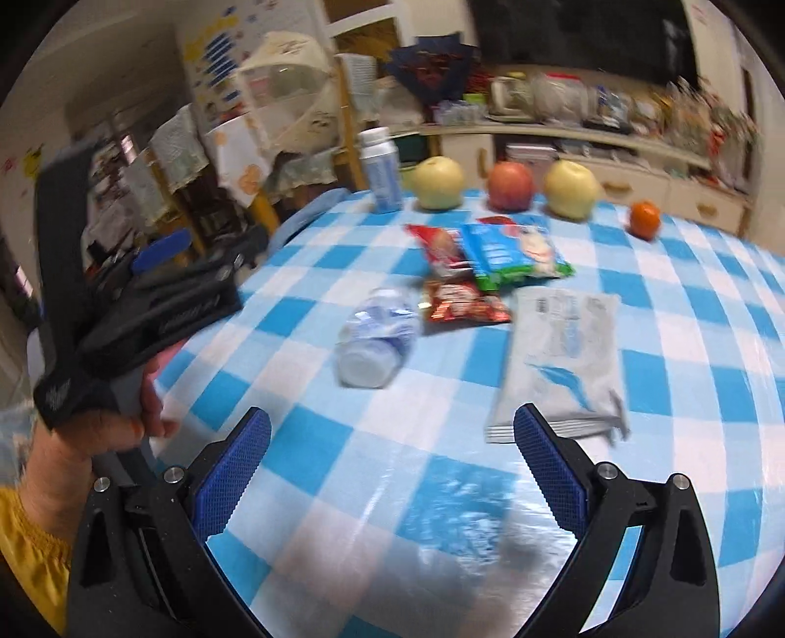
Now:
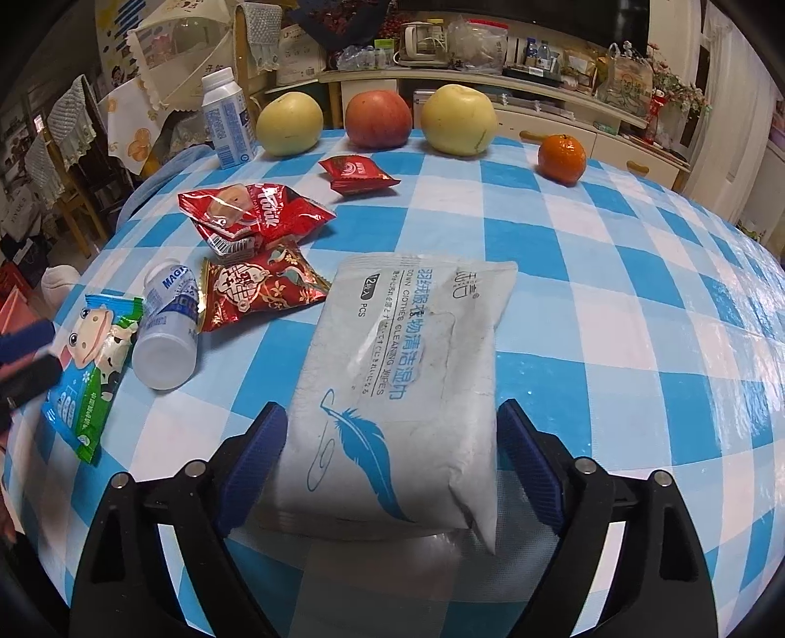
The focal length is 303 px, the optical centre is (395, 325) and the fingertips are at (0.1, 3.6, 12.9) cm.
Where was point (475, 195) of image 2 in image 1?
[589, 251]
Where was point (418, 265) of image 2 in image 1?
[566, 294]
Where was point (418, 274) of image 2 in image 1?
[568, 299]
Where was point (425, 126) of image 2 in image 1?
[548, 194]
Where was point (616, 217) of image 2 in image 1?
[683, 264]
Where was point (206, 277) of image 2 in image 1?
[426, 288]
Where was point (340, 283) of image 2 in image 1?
[524, 305]
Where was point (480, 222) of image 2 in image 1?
[595, 270]
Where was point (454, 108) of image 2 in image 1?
[569, 181]
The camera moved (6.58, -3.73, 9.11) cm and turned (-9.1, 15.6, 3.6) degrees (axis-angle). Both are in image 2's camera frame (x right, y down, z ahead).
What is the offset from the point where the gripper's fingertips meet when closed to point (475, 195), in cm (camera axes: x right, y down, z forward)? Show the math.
Match in image 1: (589, 251)
Lens distortion: too large to triangulate
Estimated depth ≈ 22.3 cm
Right of the camera ≈ 6.5 cm
Down from the camera ≈ -10.5 cm
From the fingertips = (right, down, depth) - fingertips = (6.5, -10.5, 22.3) - (0.1, 3.6, 12.9) = (6.4, -14.1, 9.4) cm
Would the fingertips close on that exact spot? no
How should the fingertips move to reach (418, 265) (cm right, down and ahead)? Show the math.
Match in image 1: (566, 294)
Lens distortion: too large to triangulate
Estimated depth ≈ 15.0 cm
Right of the camera = (x - centre x) * depth / focal length = (418 - 395) * 15.0 / 303 = 1.1 cm
Down from the camera = (y - centre y) * depth / focal length = (265 - 325) * 15.0 / 303 = -3.0 cm
From the fingertips = (right, down, depth) - fingertips = (1.1, -3.0, 15.0) - (0.1, 3.6, 12.9) = (1.0, -6.6, 2.1) cm
Would the fingertips close on that exact spot? no
